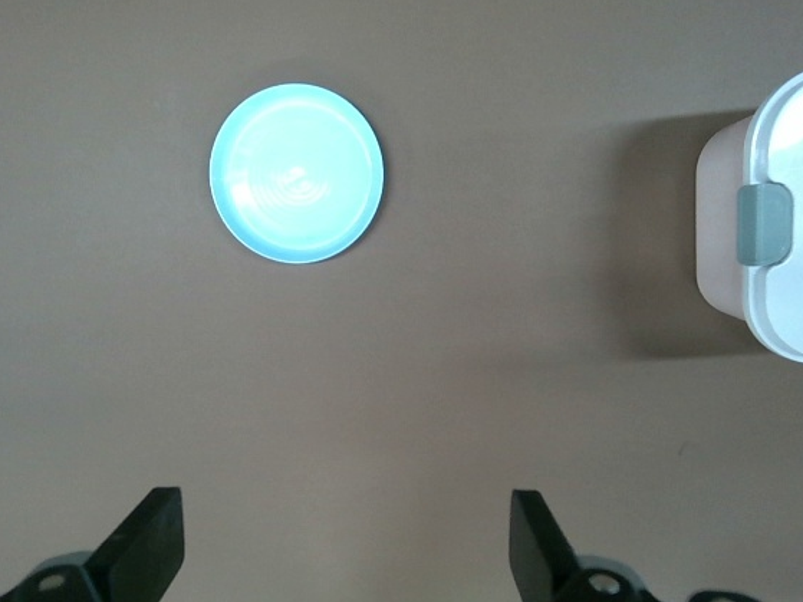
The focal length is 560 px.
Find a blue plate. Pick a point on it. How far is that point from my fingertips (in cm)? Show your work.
Where the fingertips would meet: at (345, 521), depth ≈ 16.4 cm
Blue plate: at (295, 157), depth ≈ 59.4 cm
Forward = object depth − fingertip depth = 59.4 − 16.4 = 43.0 cm
Right of the fingertips ≈ -8.1 cm
Down from the fingertips ≈ -22.6 cm
Total distance = √(forward² + right² + down²) = √(43.0² + (-8.1)² + (-22.6)²) = 49.2 cm
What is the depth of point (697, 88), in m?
0.57
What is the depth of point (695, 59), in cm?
56.8
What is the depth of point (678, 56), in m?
0.57
